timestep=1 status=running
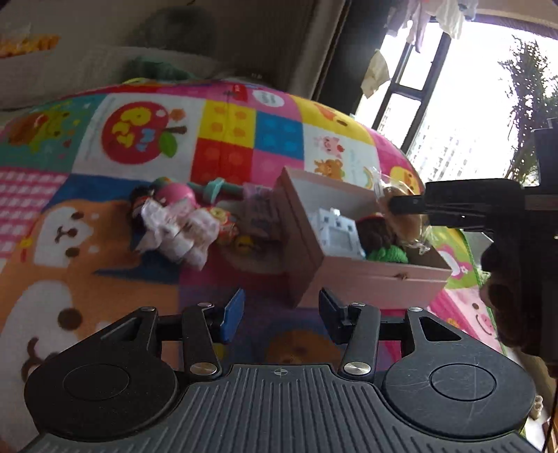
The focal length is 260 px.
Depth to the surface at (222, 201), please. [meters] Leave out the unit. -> 0.365
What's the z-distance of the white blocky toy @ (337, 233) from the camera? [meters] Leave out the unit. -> 0.272
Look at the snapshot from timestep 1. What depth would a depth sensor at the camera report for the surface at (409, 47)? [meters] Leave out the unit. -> 2.256
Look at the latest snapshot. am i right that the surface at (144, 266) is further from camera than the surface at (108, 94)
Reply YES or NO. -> NO
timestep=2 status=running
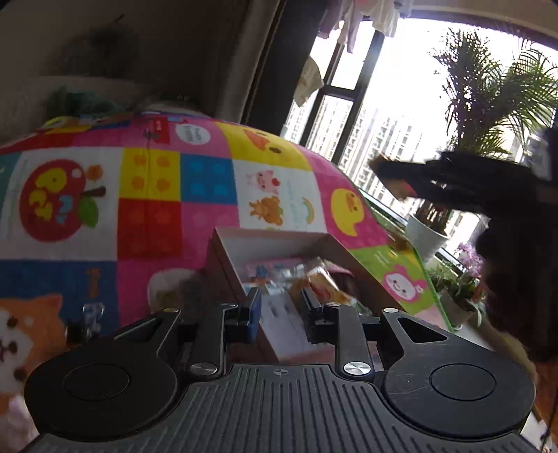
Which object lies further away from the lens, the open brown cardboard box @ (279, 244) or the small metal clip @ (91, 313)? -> open brown cardboard box
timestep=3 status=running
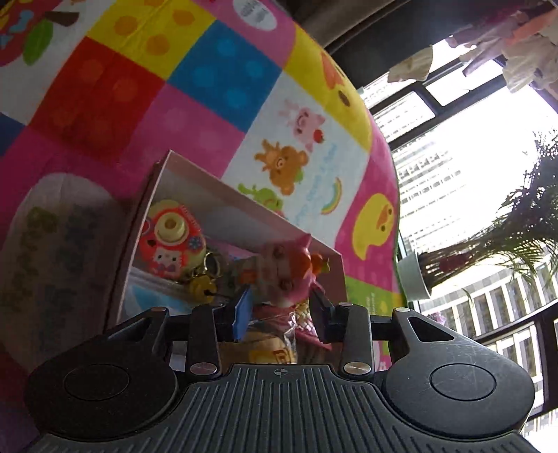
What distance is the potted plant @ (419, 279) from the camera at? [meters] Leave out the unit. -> 1.323
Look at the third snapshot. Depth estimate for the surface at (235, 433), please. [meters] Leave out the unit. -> 0.040
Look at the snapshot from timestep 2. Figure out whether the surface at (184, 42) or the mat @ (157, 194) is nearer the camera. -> mat @ (157, 194)
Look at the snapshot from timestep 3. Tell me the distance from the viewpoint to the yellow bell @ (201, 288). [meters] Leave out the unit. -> 0.164
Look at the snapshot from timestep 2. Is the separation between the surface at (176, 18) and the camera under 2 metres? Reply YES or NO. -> YES
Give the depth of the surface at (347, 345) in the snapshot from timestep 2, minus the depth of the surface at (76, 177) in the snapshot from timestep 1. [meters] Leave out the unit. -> -0.224
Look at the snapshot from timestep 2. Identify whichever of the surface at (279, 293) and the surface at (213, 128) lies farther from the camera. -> surface at (213, 128)
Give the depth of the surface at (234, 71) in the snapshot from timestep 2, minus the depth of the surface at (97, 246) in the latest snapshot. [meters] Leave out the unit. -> 0.554
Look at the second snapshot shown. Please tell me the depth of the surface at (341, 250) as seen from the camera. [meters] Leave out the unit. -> 0.396
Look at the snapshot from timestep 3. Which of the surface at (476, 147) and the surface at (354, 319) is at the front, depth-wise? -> surface at (354, 319)
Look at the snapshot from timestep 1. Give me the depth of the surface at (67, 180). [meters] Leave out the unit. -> 0.284
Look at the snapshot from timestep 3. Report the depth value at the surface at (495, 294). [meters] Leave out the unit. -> 1.298
